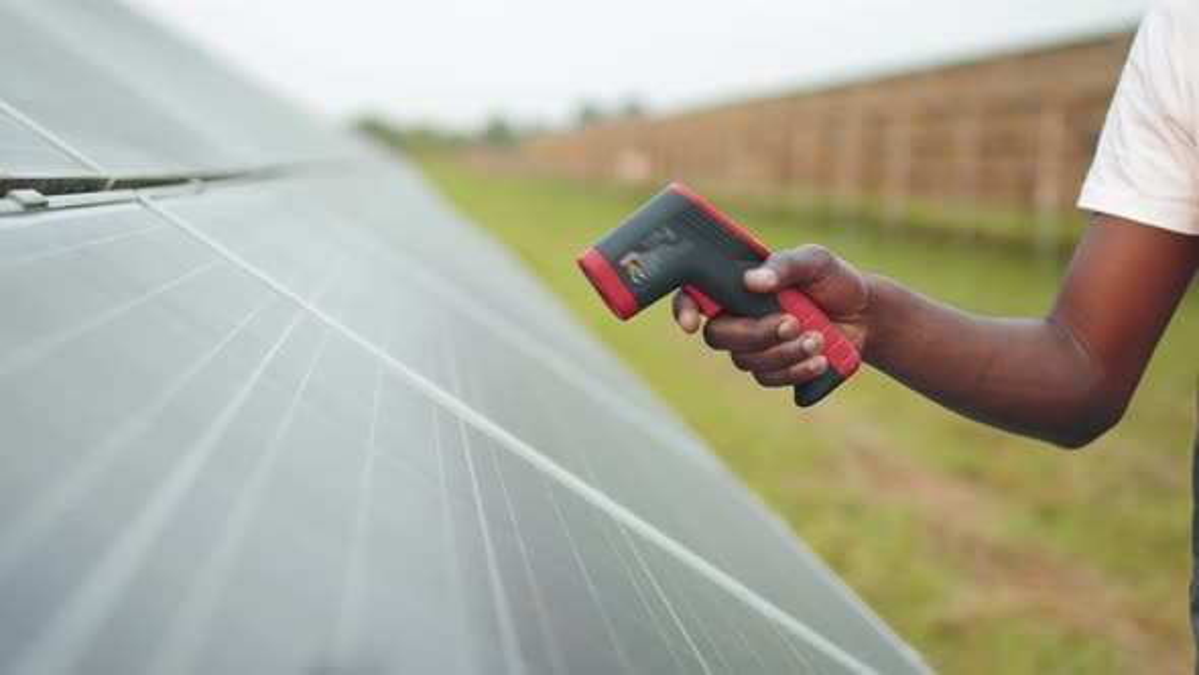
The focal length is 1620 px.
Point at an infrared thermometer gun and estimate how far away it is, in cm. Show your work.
Pixel: (704, 275)
Edges: (612, 230), (860, 358)
Apparent size = √((860 - 612)² + (358 - 230)²) = 279 px
Actual size ≈ 16.5 cm
Depth = focal length · actual size / apparent size = 1620 · 16.5 / 279 = 95.8 cm
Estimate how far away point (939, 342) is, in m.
1.075
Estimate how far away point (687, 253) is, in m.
0.959
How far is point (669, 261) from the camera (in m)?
0.956
